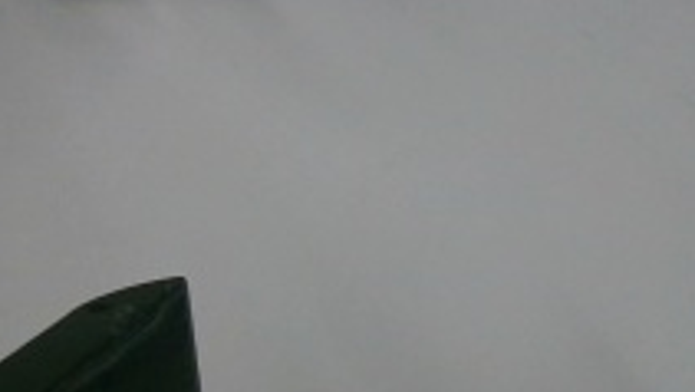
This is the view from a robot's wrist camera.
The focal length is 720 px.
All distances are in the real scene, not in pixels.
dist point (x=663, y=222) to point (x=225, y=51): 18.5 cm.
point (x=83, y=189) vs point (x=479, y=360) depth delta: 4.2 cm.
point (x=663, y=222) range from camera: 25.0 cm.
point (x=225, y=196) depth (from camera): 25.2 cm.
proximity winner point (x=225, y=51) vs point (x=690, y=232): Point (x=690, y=232).
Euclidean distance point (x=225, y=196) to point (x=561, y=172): 12.2 cm.
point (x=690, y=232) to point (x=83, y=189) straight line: 20.9 cm.
